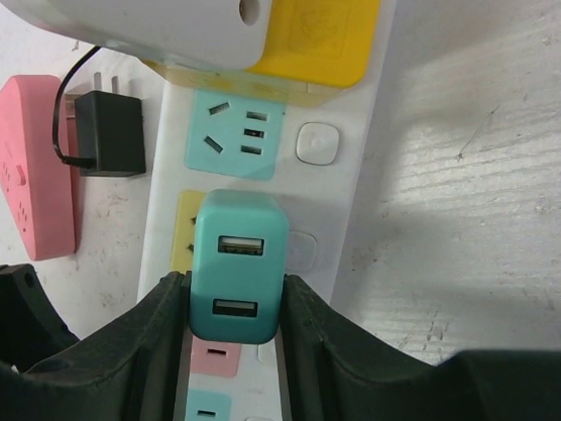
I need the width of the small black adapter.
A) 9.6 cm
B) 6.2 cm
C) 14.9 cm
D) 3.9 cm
D) 3.9 cm

